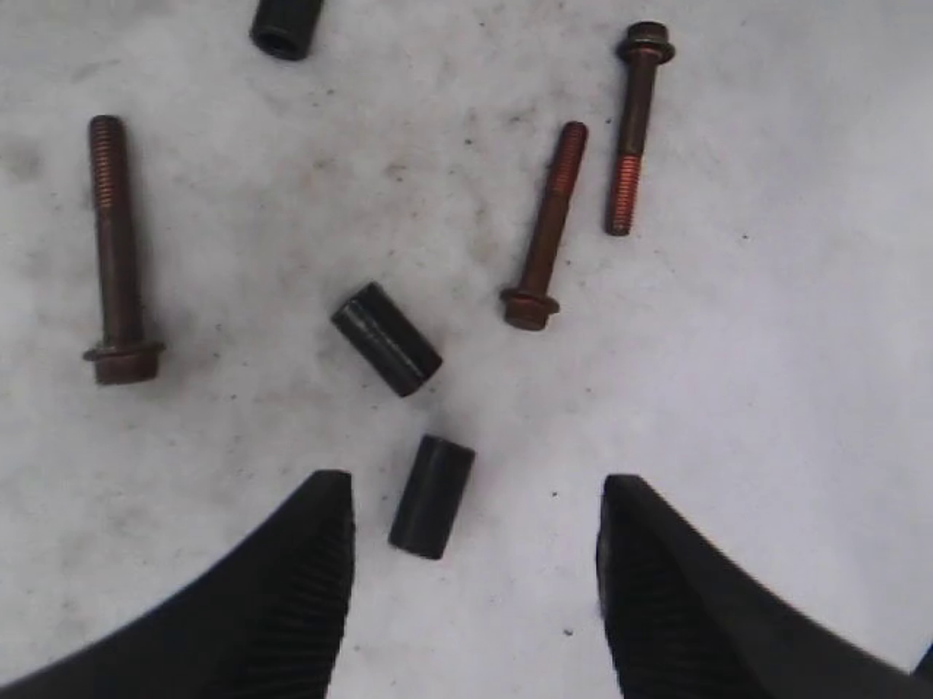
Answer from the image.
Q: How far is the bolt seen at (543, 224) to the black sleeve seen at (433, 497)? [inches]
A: about 3.7 in
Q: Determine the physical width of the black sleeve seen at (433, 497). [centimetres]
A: about 1.7 cm
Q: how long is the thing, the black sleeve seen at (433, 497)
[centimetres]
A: about 3.4 cm
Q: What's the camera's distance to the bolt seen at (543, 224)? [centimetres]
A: about 23.9 cm
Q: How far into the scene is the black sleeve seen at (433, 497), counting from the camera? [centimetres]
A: about 21.4 cm
